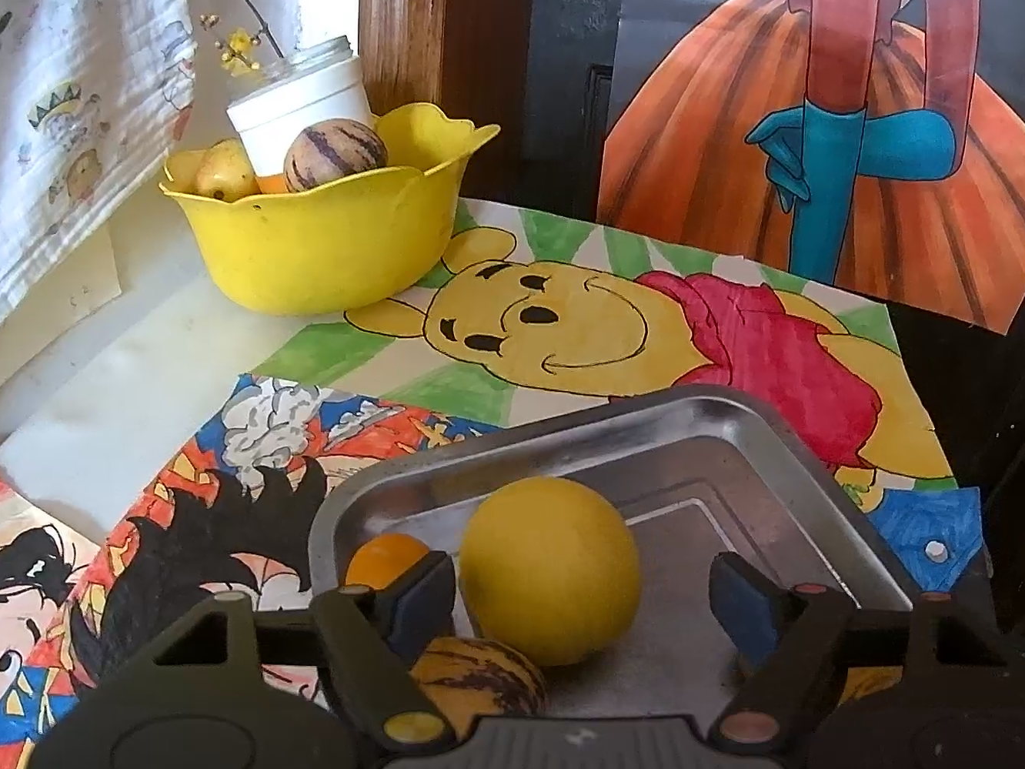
The width across the round yellow fruit at (549,568) works out to 2 inches.
Looking through the camera, the striped melon at (335,148) is about 9 inches away.
The distance from the camera to the round yellow fruit at (549,568) is 6 inches.
